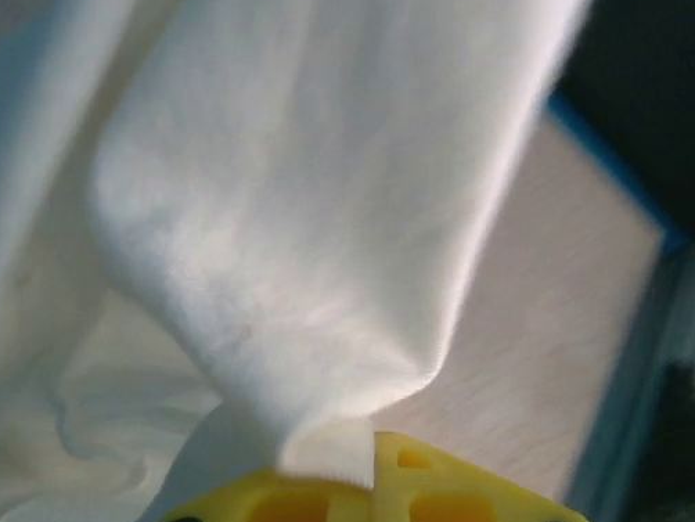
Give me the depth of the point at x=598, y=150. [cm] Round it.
Around 63cm.
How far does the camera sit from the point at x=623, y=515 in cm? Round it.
38cm or so.
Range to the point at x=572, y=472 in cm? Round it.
It's 37cm away.
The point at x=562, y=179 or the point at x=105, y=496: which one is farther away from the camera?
The point at x=562, y=179 sits farther back.
